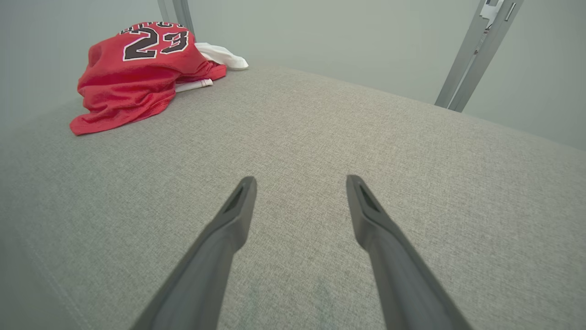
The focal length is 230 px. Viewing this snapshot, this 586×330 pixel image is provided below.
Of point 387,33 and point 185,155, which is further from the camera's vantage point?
point 387,33

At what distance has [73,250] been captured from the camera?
197 mm

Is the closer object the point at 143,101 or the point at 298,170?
the point at 298,170

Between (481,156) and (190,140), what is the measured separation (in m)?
0.352

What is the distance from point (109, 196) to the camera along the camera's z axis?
0.227m

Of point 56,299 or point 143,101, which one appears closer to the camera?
point 56,299

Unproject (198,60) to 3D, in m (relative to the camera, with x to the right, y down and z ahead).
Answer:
(-0.147, -0.162, 0.353)

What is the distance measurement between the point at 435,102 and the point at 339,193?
0.588 metres

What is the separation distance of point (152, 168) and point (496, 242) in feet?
1.107

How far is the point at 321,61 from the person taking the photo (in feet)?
2.412

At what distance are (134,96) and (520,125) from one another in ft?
2.756

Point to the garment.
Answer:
(132, 75)

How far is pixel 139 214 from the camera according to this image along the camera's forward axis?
8.33 inches

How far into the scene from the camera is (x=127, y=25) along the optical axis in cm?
70.9

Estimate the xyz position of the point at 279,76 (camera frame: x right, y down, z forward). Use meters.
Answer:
(-0.025, -0.167, 0.433)

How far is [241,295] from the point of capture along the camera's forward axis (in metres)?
0.163

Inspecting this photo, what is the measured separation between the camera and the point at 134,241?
19.5 cm

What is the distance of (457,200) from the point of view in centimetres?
21.2
